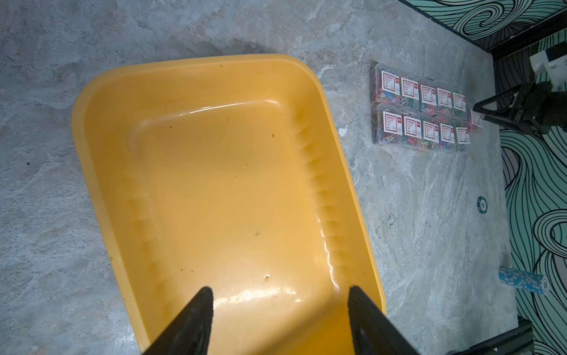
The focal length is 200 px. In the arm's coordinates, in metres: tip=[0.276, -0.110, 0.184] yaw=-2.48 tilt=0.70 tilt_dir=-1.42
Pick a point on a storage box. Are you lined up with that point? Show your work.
Storage box: at (77, 123)
Spot straight below the gripper: (228, 241)
Offset right in the picture ≈ -0.129 m
Offset up in the picture ≈ 0.102 m
Picture right, in the arm's axes = (cos(yaw), sin(yaw)) = (cos(-2.48), sin(-2.48)) = (-0.789, -0.614)
Picture up, in the arm's axes = (-sin(yaw), cos(yaw)) = (0.614, -0.789)
Move = offset right × picture right + offset up × picture up = -0.129 × (-0.789, -0.614) + 0.102 × (0.614, -0.789) = (0.164, -0.001) m
Goal = tip + move = (0.276, -0.110) + (0.164, -0.001) = (0.440, -0.111) m
Length of the move = √(0.164² + (-0.001)²) = 0.164 m
Lined up (within 0.02 m)? 0.164 ≥ 0.02, so no
